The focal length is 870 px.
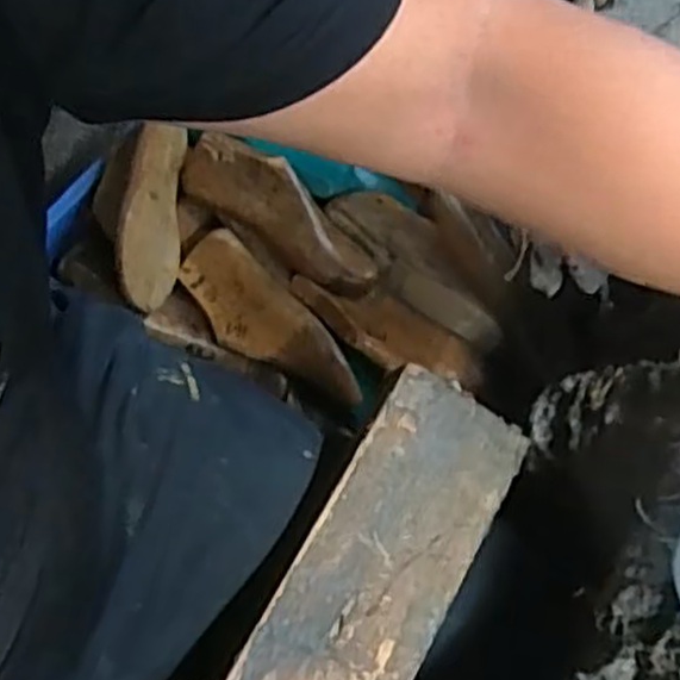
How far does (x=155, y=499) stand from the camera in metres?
0.507

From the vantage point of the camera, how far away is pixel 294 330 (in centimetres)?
80.3

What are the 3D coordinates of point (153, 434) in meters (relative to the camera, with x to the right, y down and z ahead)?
(-0.111, 0.055, 0.518)

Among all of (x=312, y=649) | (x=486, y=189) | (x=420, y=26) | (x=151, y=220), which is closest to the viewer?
(x=420, y=26)

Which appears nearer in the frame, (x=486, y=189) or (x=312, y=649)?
(x=486, y=189)

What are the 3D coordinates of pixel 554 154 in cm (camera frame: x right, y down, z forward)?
(7.7, -6.7, 31.1)

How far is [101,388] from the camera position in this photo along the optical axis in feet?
1.725

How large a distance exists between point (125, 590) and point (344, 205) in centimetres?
46.5

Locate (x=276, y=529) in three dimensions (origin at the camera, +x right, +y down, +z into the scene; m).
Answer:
(-0.037, 0.108, 0.509)

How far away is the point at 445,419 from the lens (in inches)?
20.30

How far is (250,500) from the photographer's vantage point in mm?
512

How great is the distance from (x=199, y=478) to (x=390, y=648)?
0.141m

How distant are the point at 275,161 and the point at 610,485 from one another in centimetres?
43.7

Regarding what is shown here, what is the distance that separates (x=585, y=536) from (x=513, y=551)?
0.159 ft

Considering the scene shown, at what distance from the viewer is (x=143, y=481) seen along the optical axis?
50.9 centimetres

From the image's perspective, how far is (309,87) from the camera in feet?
0.897

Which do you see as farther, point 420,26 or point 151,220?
point 151,220

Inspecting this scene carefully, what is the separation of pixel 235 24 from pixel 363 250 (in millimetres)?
607

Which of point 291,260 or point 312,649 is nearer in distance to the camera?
point 312,649

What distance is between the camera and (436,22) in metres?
0.290

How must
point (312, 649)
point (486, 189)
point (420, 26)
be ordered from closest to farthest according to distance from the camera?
point (420, 26), point (486, 189), point (312, 649)

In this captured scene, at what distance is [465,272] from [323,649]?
1.553 feet

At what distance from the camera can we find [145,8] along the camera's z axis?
0.227m
